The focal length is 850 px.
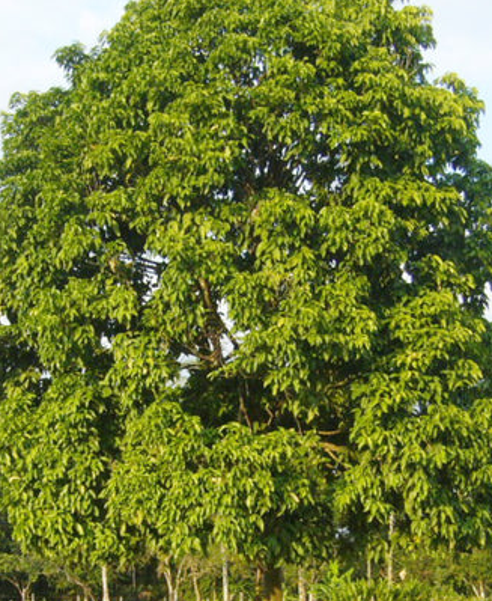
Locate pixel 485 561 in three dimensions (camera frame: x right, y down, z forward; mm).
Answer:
(11905, 12951, 41860)

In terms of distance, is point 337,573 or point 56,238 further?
point 337,573

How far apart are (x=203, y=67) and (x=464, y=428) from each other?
25.8ft

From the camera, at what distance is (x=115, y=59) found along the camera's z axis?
54.4 ft

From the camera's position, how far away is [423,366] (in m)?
13.9

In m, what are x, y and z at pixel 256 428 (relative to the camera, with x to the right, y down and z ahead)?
(0.19, 2.36, 15.64)

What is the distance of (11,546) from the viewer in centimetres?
5156

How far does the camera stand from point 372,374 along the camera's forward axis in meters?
14.3

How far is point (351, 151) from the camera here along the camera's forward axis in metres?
14.9

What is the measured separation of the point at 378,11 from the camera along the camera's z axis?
16386 mm

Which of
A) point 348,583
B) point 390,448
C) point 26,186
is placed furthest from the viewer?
point 348,583

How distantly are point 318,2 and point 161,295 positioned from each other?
22.6ft

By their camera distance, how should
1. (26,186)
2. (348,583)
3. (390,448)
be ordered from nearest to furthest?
(390,448) → (26,186) → (348,583)

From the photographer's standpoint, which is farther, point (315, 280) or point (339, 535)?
point (339, 535)

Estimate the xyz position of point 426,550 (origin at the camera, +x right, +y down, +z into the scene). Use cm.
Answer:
(331, 458, 1545)

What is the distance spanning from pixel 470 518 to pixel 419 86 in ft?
26.2

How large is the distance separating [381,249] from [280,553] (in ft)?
18.0

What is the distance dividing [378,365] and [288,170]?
4.28 m

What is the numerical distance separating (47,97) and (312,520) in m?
10.5

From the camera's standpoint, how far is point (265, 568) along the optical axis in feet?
52.9

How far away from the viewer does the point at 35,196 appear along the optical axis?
1637 centimetres

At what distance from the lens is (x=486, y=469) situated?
14113mm

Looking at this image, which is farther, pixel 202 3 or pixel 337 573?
pixel 337 573
